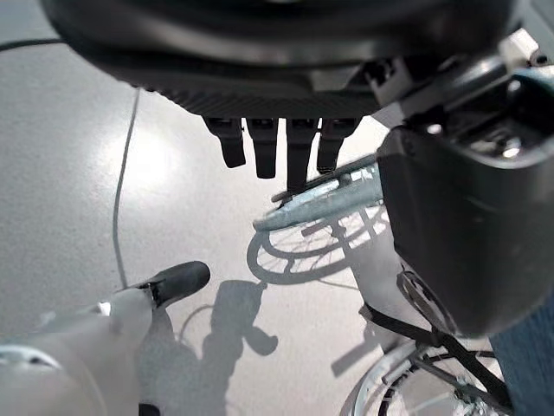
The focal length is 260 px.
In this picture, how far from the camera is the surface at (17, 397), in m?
The depth is 0.178m.
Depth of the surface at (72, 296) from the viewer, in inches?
20.5in or so.
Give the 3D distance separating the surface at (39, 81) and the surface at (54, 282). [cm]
I get 43.4cm.
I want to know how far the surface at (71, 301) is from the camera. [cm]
It's roughly 51.8cm from the lens.
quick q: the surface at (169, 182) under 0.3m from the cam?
No
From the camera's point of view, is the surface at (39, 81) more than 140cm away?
No
